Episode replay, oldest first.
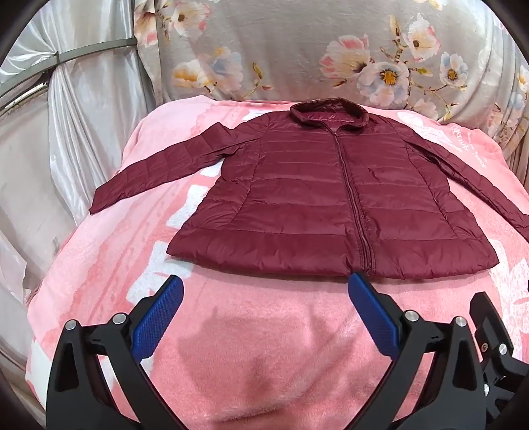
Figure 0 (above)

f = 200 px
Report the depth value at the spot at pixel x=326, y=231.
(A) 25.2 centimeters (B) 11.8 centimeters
A
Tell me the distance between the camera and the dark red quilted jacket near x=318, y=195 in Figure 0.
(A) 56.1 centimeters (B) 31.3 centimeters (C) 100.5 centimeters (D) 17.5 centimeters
B
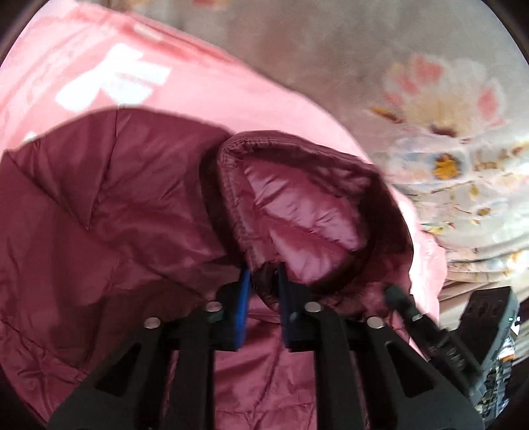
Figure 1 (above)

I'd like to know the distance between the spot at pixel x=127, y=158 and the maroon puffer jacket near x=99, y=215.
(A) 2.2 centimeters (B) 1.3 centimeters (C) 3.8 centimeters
C
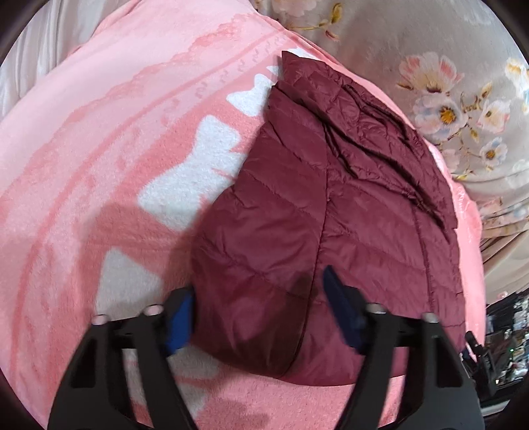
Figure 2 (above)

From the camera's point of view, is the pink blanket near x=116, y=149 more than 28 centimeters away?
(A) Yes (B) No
B
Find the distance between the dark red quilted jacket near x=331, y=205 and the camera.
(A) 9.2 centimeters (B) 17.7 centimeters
B
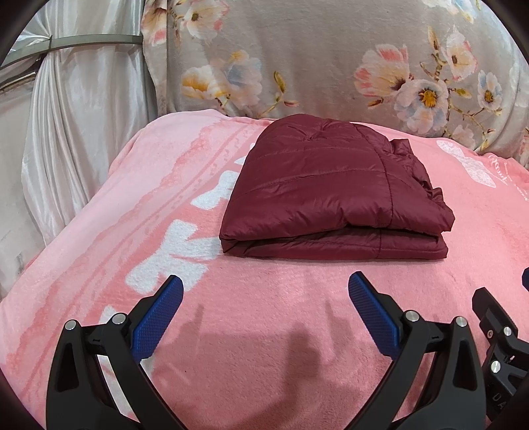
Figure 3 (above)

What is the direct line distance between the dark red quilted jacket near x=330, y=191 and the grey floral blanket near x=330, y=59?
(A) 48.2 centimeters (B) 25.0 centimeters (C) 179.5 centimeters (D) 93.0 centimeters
A
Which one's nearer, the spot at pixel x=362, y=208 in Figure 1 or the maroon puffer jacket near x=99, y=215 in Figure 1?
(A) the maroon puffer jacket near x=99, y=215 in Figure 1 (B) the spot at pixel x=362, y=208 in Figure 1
A
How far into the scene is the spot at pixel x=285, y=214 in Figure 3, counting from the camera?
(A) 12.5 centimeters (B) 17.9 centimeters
B
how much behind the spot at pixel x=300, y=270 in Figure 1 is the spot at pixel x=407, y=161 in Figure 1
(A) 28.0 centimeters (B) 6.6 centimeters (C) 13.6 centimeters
C
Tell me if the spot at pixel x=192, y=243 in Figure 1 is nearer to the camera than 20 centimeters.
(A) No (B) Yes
B
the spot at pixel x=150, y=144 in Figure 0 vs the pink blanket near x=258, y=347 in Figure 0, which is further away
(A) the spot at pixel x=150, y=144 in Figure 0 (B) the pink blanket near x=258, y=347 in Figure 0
A
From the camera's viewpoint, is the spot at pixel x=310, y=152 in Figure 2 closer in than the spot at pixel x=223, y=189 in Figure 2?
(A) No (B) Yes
A
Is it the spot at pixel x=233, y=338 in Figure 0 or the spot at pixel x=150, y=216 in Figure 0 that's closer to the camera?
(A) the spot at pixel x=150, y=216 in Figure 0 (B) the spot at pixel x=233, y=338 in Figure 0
B
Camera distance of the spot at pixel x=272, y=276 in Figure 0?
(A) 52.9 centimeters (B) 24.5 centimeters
B
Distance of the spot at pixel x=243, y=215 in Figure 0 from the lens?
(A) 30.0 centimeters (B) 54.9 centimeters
A
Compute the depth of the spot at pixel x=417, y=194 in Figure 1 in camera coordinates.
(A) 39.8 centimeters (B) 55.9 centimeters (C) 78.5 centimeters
A
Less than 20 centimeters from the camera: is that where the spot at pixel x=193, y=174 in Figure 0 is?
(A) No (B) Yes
A
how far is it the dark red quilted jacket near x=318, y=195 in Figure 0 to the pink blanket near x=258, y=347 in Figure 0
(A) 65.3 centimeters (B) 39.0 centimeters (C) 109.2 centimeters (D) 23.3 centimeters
D
